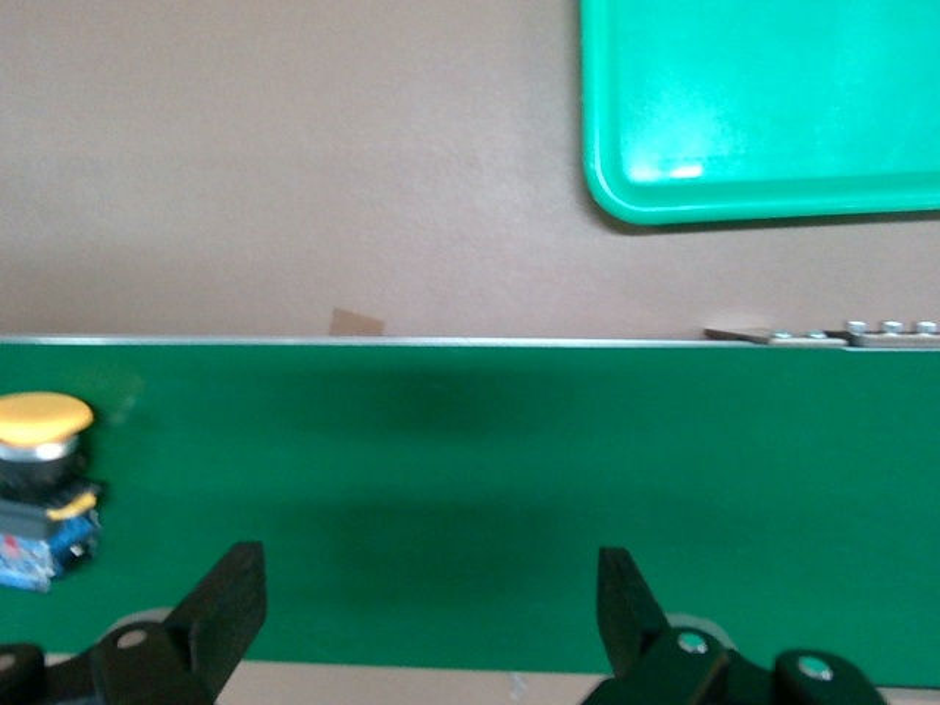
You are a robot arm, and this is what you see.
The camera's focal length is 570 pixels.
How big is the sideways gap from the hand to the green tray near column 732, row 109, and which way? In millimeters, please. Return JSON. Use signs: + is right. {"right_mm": 144}
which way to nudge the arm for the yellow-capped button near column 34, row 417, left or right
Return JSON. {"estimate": "left"}
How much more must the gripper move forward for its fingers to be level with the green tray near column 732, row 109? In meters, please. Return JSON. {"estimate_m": 0.143}
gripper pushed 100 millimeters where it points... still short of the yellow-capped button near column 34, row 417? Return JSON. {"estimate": false}
